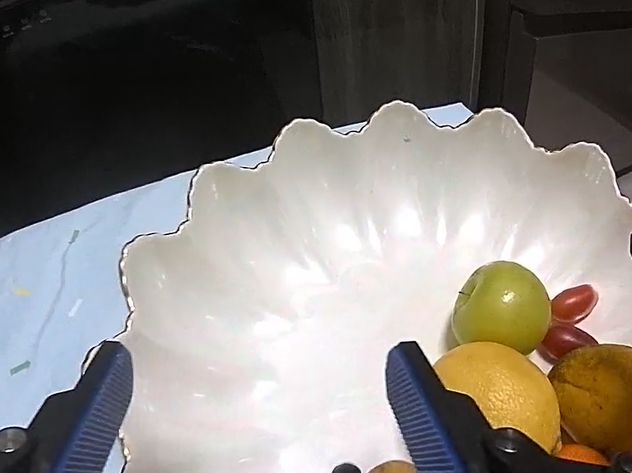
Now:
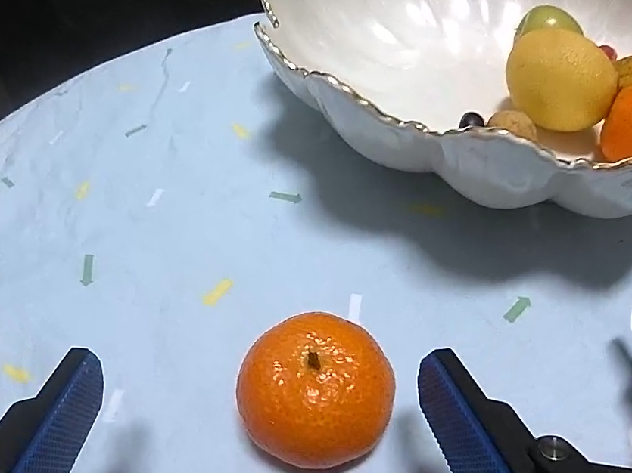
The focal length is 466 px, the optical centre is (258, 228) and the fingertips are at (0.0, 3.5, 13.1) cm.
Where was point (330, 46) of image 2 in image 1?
[218, 296]
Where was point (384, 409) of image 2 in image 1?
out of view
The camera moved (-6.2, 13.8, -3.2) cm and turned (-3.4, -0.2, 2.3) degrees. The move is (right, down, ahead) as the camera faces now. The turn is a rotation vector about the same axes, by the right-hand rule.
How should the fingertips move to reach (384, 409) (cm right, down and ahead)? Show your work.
Same point in image 1: out of view, so can't triangulate
Depth ≈ 12.1 cm
Right of the camera ≈ 3.5 cm
Down from the camera ≈ 5.1 cm
Offset = (right, down, depth) - fingertips = (3.5, 5.1, 12.1) - (0.0, 3.5, 13.1) = (3.5, 1.6, -1.0) cm
Would the fingertips close on that exact spot? maybe
